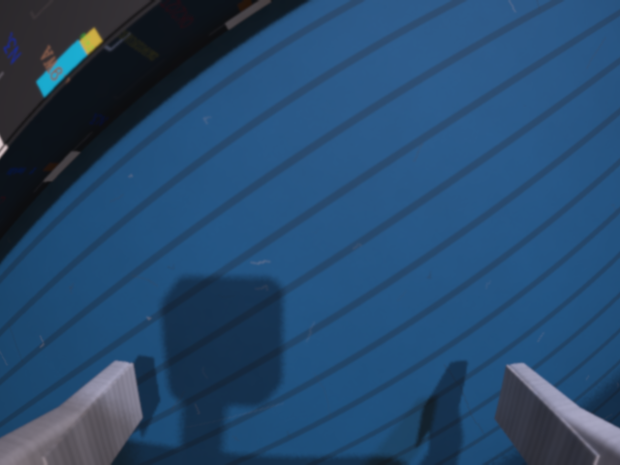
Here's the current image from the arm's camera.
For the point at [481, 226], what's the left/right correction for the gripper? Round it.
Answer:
5 cm right
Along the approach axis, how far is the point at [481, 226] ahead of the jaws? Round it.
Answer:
Around 3 cm
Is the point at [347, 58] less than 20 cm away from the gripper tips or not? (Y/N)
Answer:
Y
